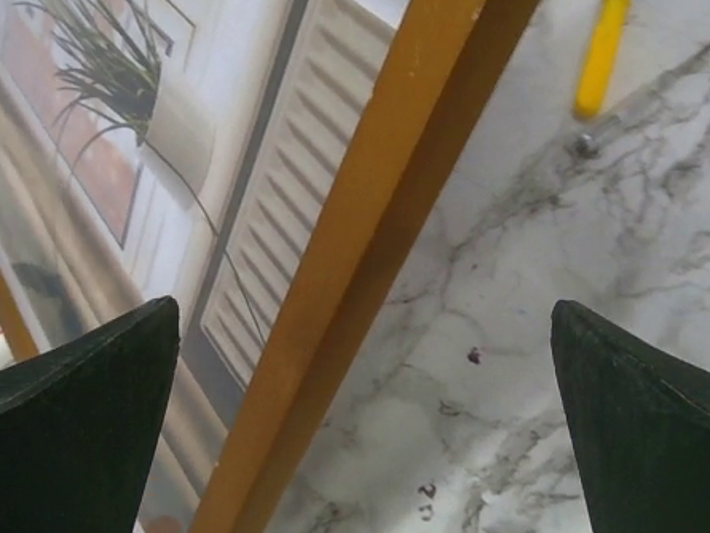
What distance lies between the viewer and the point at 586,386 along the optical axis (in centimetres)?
12.4

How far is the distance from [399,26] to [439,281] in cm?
25.5

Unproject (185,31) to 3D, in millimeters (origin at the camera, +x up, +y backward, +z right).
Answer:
(80, -212, -57)

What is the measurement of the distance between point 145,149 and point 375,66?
0.13 m

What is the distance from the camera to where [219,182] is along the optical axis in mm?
208

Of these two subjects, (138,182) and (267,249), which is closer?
(267,249)

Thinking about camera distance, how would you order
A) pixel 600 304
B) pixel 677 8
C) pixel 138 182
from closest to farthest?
1. pixel 138 182
2. pixel 600 304
3. pixel 677 8

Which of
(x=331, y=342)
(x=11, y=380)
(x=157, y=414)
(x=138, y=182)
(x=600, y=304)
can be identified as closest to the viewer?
(x=11, y=380)

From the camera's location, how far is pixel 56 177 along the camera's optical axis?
315 mm

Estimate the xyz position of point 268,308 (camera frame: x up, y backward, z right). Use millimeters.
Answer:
(-13, -191, -26)

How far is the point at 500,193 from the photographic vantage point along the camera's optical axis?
380mm

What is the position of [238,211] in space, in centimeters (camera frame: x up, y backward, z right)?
(1.8, -20.0, -3.7)

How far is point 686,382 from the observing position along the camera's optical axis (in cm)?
9.2

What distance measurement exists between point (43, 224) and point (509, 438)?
0.28 m

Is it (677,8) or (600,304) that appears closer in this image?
(600,304)

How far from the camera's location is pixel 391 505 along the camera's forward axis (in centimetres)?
35.8

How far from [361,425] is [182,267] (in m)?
0.18

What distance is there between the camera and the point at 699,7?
368 mm

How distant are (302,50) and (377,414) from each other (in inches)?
9.96

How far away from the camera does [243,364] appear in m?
0.20

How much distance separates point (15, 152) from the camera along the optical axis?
0.36 meters

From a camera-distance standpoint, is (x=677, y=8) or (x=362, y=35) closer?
(x=362, y=35)

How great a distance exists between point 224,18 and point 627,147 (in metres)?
0.27
